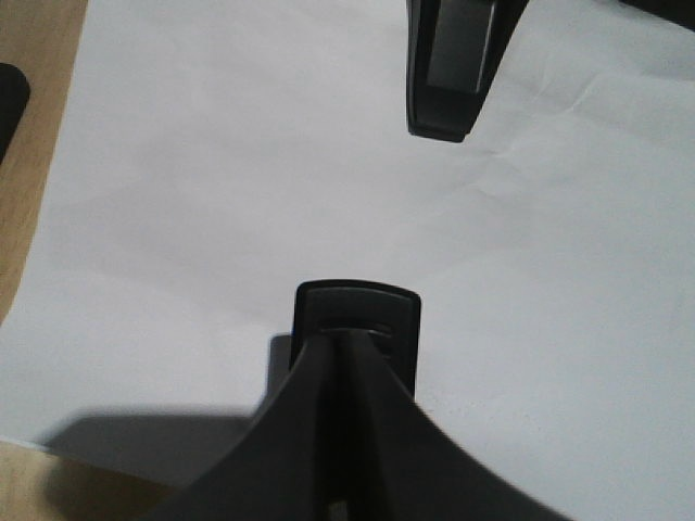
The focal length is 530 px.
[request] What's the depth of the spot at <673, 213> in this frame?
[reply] 0.24m from the camera.
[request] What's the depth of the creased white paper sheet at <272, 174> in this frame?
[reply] 0.24m from the camera.
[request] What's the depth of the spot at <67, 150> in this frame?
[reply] 0.23m from the camera.
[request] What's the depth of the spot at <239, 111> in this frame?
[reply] 0.25m from the camera.
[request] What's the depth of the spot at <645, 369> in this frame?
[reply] 0.22m from the camera.
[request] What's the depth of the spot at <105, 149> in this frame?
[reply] 0.23m from the camera.
